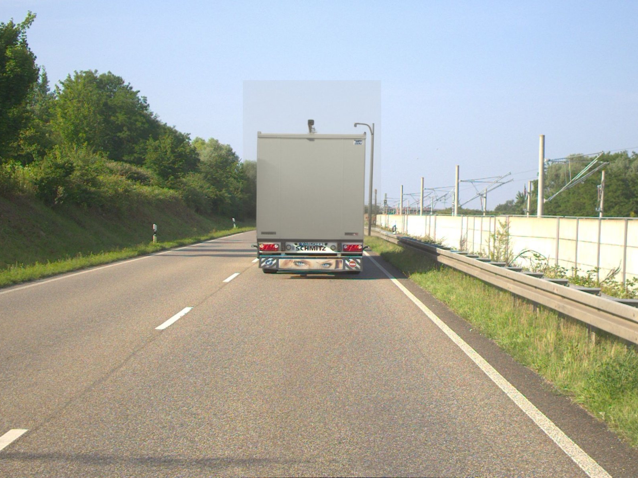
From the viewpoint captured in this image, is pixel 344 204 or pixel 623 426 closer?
pixel 623 426

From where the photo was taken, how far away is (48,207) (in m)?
51.8

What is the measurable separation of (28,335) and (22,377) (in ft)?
13.1

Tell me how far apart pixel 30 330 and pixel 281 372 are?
5085mm

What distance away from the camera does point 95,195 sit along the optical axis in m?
62.8

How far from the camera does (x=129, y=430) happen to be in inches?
369

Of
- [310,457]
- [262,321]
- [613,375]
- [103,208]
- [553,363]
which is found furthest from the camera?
[103,208]

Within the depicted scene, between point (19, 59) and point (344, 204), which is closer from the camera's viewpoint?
point (344, 204)

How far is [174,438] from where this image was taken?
911cm

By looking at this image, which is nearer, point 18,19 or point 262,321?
point 262,321

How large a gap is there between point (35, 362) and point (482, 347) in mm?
4902

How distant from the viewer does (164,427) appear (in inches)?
377

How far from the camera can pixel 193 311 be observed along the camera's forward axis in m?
19.9

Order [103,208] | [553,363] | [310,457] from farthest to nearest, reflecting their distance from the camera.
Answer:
1. [103,208]
2. [553,363]
3. [310,457]

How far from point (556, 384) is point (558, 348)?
6.96 ft

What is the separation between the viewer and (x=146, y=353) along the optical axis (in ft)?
46.7

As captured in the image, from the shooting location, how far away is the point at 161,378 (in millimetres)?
12190

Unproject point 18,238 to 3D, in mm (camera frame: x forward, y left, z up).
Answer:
(41102, 8994, 10)

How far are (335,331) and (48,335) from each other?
3.49 m

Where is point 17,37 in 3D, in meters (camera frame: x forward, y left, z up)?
(50.29, 11.08, 7.37)

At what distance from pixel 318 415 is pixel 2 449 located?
8.26ft

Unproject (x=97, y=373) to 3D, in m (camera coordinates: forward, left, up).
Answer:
(12.53, 2.03, -1.23)

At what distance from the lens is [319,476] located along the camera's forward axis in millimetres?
7863
